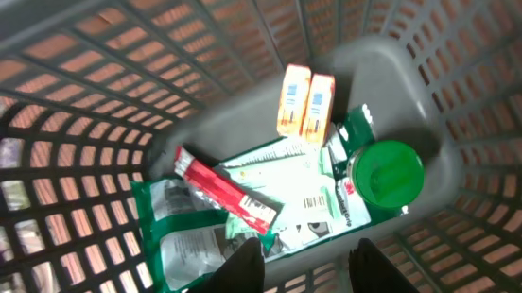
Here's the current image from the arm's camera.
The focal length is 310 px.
Do we move right or left to line up with the green lid? Answer: right
Looking at the gripper, is the barcode @ x=316, y=201 off to its left or its right? Answer: right
Would the green lid remain out ahead of the end effector after it moves 0.3 metres forward? Answer: no
How far does the arm still need to advance before the fingertips are even with the barcode @ x=316, y=201 (m)? Answer: 0.212 metres
